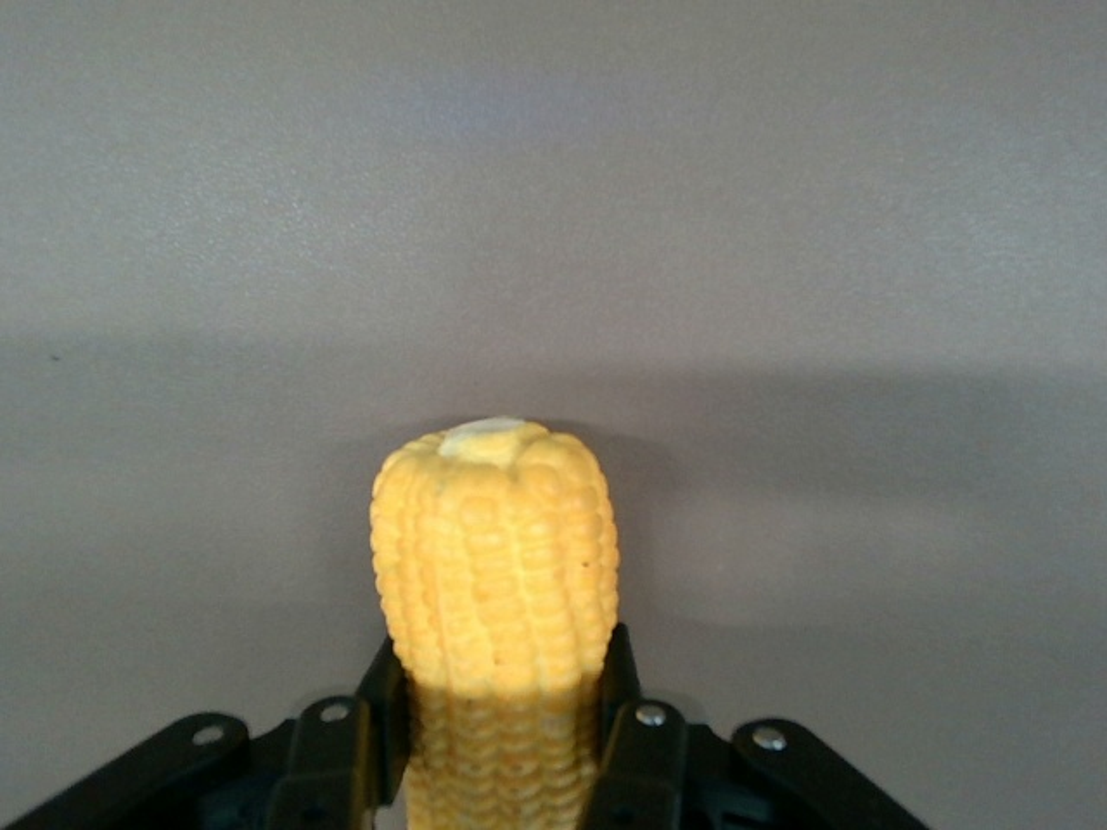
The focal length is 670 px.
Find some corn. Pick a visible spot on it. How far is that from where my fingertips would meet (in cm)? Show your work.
Where the fingertips would meet: at (513, 661), depth ≈ 16.4 cm
Corn: at (490, 510), depth ≈ 11.9 cm
Forward = object depth − fingertip depth = 11.9 − 16.4 = -4.5 cm
Right of the fingertips ≈ -0.1 cm
Down from the fingertips ≈ -4.3 cm
Distance = √(forward² + right² + down²) = √((-4.5)² + (-0.1)² + (-4.3)²) = 6.2 cm
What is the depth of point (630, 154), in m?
0.149
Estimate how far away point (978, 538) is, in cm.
16.0
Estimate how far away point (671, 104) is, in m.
0.147
